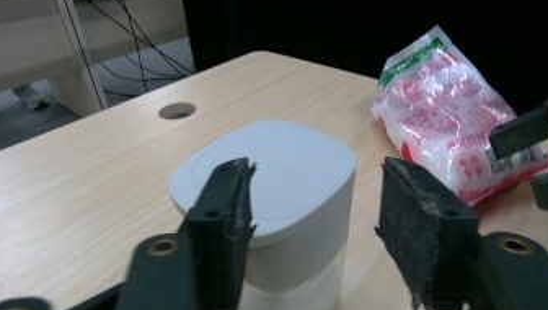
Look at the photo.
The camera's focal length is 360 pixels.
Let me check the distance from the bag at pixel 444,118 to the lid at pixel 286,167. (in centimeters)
21.5 cm
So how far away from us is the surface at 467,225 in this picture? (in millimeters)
70 mm
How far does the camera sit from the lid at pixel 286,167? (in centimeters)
17.5 cm
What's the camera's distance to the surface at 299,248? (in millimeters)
156 mm
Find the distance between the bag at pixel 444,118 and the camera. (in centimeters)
32.2 cm
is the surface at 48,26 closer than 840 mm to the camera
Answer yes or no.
no
